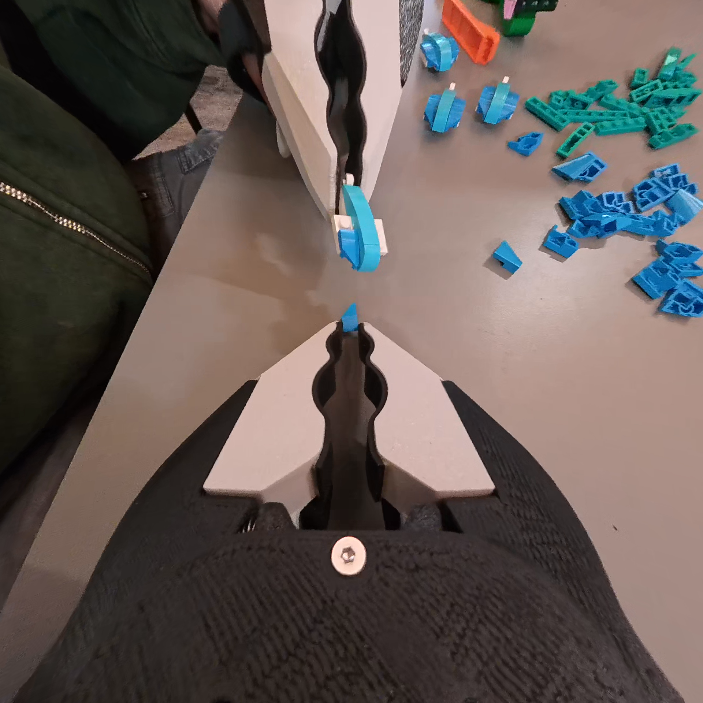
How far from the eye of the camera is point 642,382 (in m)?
0.15

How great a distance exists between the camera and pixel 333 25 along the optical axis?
0.461 ft

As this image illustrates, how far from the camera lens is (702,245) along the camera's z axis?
172mm

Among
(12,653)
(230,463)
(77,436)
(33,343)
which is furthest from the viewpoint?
(77,436)

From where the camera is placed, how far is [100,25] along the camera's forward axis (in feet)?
0.62

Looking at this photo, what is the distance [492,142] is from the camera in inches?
7.89

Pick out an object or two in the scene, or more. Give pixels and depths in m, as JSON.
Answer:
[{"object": "sub-assembly", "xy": [359, 232], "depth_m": 0.123}, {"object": "small blue wedge", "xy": [350, 316], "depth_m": 0.157}, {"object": "loose blue bricks", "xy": [646, 228], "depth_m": 0.175}]

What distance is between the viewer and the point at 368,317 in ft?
0.53

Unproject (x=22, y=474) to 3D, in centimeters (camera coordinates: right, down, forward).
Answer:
(-24.0, 9.0, 21.5)

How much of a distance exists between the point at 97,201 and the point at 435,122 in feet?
0.78

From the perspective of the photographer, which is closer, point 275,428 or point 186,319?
point 275,428

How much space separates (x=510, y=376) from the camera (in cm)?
15.1

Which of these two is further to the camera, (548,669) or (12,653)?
(12,653)

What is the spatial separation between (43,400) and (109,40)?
9.48 inches

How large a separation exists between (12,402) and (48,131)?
168mm

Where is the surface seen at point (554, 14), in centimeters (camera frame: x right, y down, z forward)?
(16.6, -27.7, 24.2)

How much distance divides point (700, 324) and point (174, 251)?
0.30 meters

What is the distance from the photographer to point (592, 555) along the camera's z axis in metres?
0.05
